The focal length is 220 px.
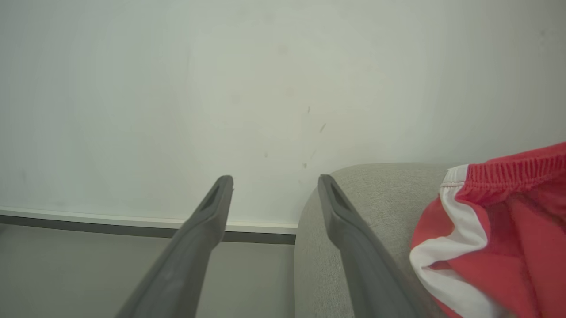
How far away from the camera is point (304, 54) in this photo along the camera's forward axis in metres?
0.37

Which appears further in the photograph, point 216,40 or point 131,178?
point 131,178

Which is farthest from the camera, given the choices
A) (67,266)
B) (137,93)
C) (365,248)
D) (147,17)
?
(67,266)

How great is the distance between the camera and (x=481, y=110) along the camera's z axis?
15.61 inches

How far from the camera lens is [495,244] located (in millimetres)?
131

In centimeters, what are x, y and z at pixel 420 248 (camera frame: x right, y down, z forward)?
(9.5, 4.9, 14.5)

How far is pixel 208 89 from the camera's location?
40.8cm

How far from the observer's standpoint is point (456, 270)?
0.13 m

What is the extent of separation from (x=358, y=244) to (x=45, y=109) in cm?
67.8

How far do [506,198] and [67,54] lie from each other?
2.188 ft

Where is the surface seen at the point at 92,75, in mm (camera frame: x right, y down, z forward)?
(-374, -201, 404)

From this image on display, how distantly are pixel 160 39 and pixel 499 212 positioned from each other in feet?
1.67

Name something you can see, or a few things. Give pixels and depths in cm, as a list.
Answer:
- seat (375,190): 25.8 cm

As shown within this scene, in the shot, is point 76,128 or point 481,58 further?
point 76,128

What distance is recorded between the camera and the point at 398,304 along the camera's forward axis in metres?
0.05

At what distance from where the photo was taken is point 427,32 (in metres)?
0.34

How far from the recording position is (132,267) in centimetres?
51.6

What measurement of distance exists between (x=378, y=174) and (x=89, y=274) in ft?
2.19
